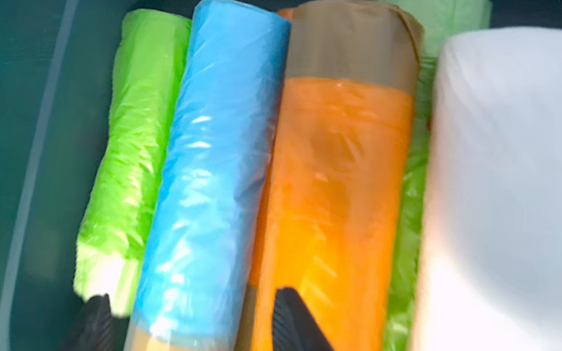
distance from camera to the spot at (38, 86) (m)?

roughly 0.268 m

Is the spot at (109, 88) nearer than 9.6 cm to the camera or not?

no

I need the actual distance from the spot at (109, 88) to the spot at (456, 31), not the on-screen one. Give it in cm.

roughly 16.0 cm

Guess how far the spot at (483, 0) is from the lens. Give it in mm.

roughly 172 mm

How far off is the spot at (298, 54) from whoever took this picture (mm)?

roughly 149 mm

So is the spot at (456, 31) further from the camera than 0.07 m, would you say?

yes

